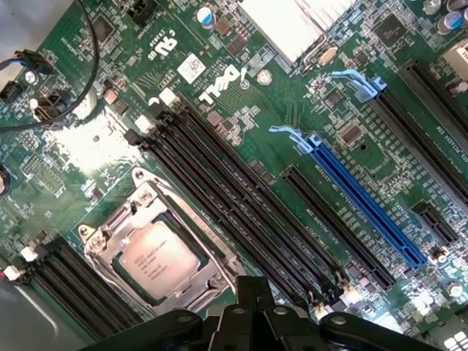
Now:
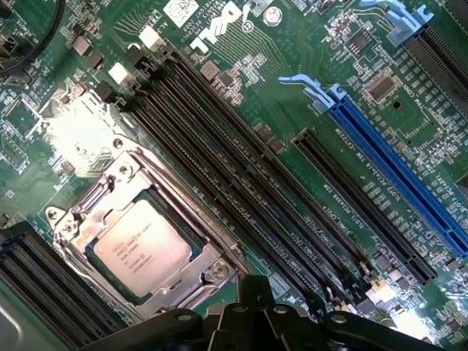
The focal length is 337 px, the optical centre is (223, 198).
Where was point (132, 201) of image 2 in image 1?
[151, 222]
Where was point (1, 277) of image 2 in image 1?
[40, 282]
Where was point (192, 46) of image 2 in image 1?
[200, 98]
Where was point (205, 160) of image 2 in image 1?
[211, 189]
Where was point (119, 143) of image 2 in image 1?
[141, 175]
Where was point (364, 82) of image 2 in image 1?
[337, 129]
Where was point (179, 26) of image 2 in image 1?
[190, 82]
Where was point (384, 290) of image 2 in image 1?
[353, 294]
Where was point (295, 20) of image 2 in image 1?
[283, 81]
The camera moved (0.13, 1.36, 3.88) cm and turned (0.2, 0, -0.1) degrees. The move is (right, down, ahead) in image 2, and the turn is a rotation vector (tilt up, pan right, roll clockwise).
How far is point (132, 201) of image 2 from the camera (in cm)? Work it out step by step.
In image 1: (151, 222)
Lens distortion: small
Corrected for the turn = (151, 222) rotated by (-0.2, 0, 0.1) degrees = (151, 223)
Parallax in y = 223 - 201 = 22 px
Pixels from centre = 223 - 198 = 25 px
Depth = (focal length * move down - pixels from centre * move ahead) / parallax = (337 * 1.36 - 25 * 3.88) / 22 = (458.32 - 97) / 22 = 361.32 / 22 = 16.4 cm
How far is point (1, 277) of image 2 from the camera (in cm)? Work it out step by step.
In image 1: (40, 282)
Lens distortion: small
Corrected for the turn = (40, 282) rotated by (-0.2, 0, 0.1) degrees = (40, 283)
Parallax in x = 40 - 1 = 39 px
Pixels from centre = 40 - 223 = -183 px
Depth = (focal length * move right - pixels from centre * move ahead) / parallax = (337 * 0.13 - (-183) * 3.88) / 39 = (43.81 - (-710.04)) / 39 = 753.85 / 39 = 19.3 cm
